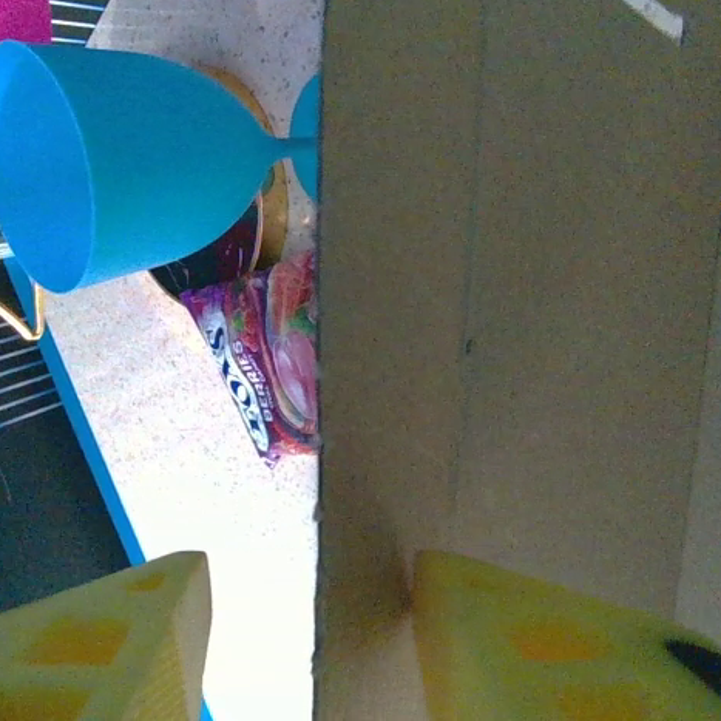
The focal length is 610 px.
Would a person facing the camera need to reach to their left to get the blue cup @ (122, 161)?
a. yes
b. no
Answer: b. no
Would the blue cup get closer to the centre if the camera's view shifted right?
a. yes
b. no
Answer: b. no
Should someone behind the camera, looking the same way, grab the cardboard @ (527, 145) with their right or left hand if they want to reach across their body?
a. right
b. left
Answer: b. left
